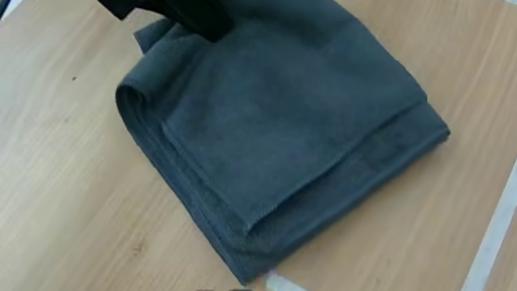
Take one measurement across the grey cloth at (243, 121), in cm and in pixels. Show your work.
Real size ≈ 18.4 cm
Opposite edges: (165, 179), (368, 29)
Size in pixels = √((368 - 165)² + (179 - 29)²) = 252 px
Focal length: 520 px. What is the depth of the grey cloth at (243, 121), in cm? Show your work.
Distance from the camera = focal length · real size / size in pixels = 520 · 18.4 / 252 = 38.0 cm
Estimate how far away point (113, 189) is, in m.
0.377
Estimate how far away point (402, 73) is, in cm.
36.9
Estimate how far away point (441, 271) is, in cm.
33.7
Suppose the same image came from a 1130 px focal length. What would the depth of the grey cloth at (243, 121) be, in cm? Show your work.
Distance from the camera = focal length · real size / size in pixels = 1130 · 18.4 / 252 = 82.5 cm
